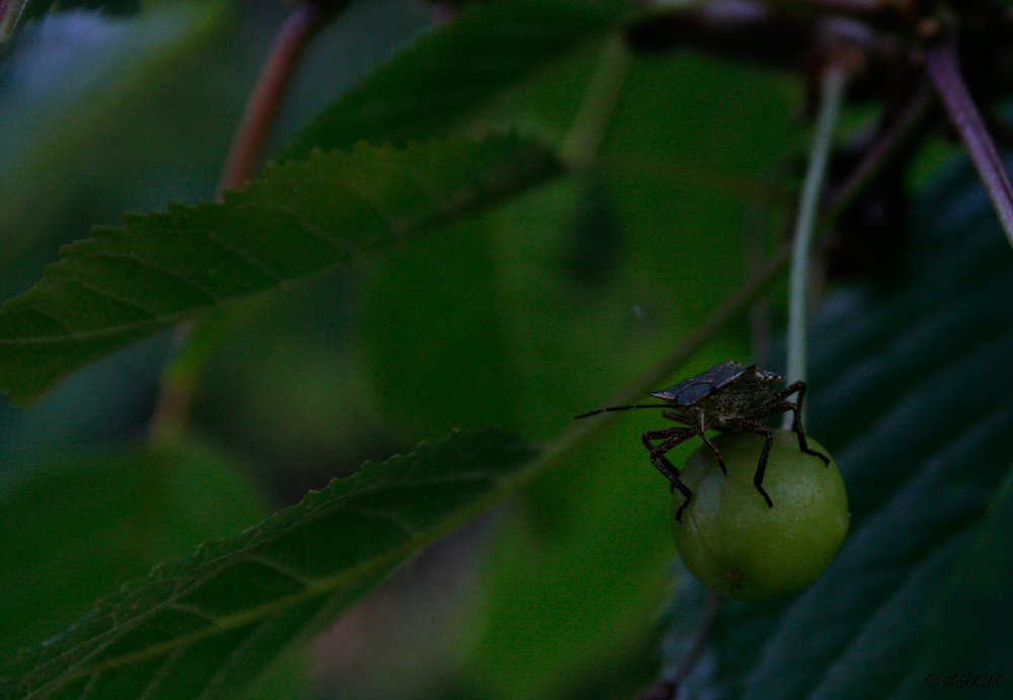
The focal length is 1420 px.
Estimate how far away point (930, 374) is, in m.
0.173
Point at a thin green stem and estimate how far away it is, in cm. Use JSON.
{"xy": [808, 223], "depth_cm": 15.1}
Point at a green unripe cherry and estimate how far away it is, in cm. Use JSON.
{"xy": [759, 529], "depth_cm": 12.1}
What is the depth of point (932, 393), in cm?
17.1
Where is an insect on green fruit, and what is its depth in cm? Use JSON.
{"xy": [720, 412], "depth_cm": 12.8}
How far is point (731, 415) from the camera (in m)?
0.127
